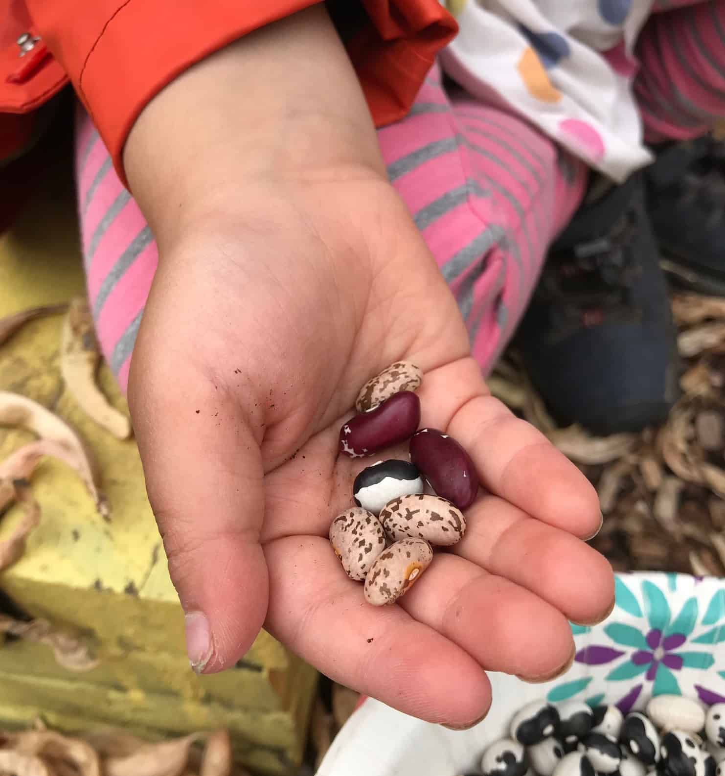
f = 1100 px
Please give distance of the dark red kidney bean at column 381, row 426 from the speckled beige bean at column 423, row 519. I need it in centimetres.
Answer: 2.0 cm.
In the real world, how wide is the speckled beige bean at column 423, row 519, in centimetres?
Answer: 0.8 cm.
Let me know the depth of the black and white bean at column 386, row 483. I need it in centimetres.
Answer: 20.3 cm.
